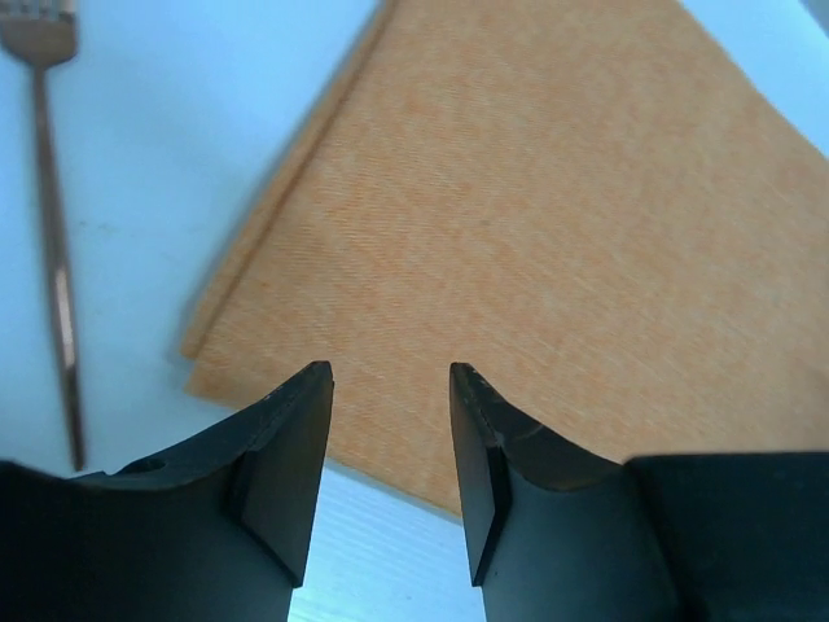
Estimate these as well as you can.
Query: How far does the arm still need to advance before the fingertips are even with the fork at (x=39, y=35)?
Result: 4.7 in
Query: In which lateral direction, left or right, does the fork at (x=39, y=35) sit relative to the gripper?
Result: Left
